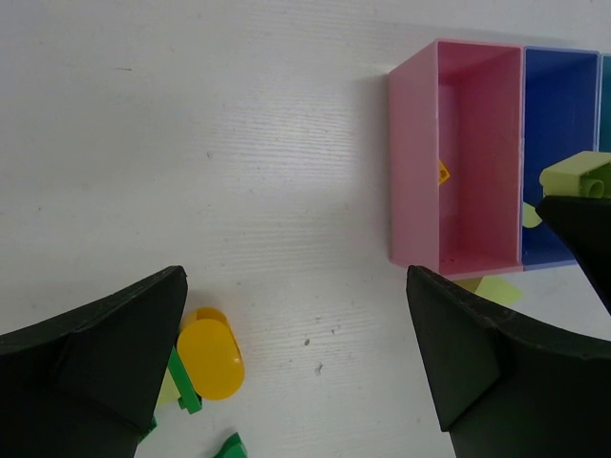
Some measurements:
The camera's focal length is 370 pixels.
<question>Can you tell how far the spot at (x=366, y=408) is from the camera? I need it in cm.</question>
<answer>34.3</answer>
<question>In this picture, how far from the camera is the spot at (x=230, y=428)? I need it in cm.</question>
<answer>30.9</answer>
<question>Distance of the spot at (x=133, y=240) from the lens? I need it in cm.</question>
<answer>27.6</answer>
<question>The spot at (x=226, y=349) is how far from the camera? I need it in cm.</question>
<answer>27.0</answer>
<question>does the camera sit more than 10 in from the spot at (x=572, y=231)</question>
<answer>No.</answer>
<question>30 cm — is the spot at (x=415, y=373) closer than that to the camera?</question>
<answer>No.</answer>
